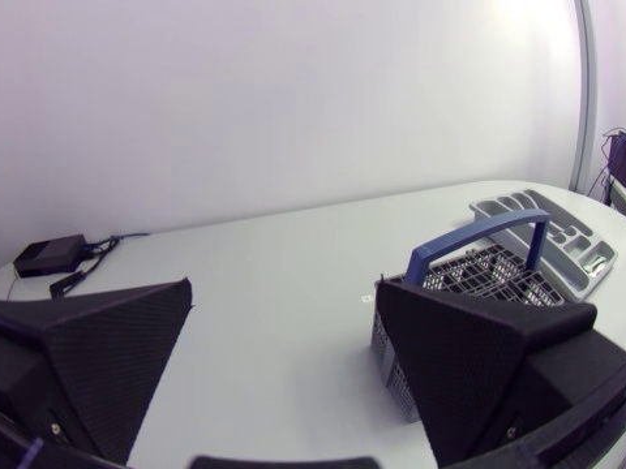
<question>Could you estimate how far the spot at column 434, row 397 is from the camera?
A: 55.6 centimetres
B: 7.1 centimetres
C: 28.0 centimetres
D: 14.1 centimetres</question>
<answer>B</answer>
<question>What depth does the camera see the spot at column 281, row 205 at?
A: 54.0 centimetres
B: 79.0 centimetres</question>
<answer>B</answer>
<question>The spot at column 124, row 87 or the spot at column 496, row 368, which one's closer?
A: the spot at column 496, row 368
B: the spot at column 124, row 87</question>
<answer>A</answer>
